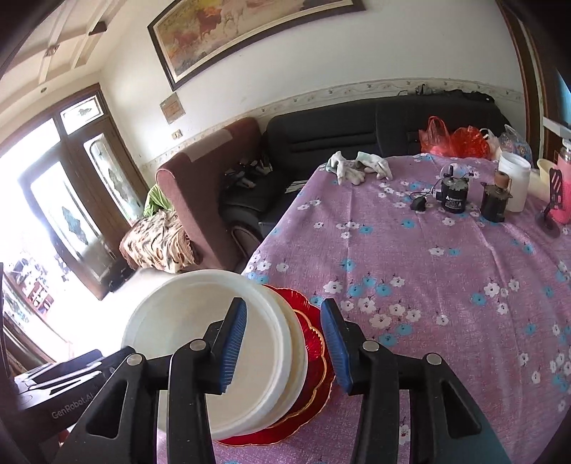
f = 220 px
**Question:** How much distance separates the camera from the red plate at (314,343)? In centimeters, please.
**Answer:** Depth: 22.8 cm.

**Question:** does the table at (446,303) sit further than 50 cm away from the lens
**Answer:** no

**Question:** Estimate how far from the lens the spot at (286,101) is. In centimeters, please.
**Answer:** Roughly 148.3 cm from the viewpoint.

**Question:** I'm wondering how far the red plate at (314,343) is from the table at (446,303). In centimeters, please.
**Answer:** Looks like 18.2 cm.

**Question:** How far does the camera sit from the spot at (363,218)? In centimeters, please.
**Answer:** Estimated at 41.0 cm.

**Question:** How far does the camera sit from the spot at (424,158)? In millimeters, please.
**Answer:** Depth: 506 mm.

